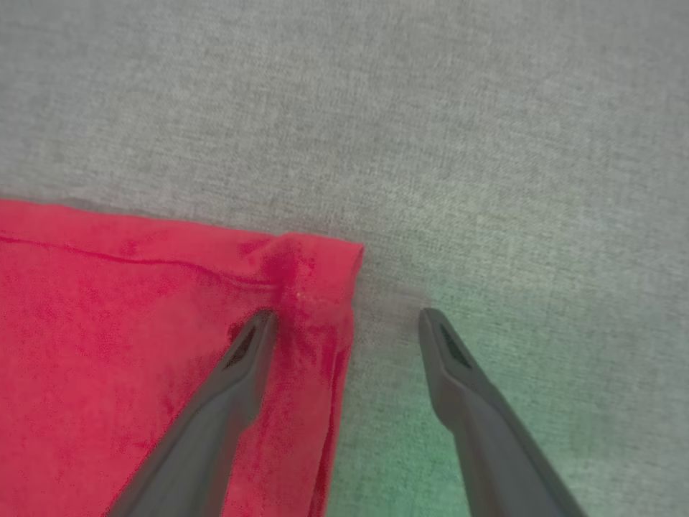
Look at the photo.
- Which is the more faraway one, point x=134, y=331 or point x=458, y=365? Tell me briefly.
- Farther: point x=134, y=331
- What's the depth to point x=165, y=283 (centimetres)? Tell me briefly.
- Looks like 10.8 cm.
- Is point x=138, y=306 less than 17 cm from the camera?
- yes
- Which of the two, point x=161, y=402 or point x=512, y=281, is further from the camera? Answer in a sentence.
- It would be point x=512, y=281.
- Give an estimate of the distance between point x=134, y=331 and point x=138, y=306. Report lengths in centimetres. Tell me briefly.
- About 0.7 cm.
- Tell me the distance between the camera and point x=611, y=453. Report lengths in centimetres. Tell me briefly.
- Estimated at 12.1 cm.
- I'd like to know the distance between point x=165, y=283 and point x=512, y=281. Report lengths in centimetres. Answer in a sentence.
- I'd say 11.5 cm.
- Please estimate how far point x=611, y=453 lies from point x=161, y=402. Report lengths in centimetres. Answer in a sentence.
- I get 14.9 cm.
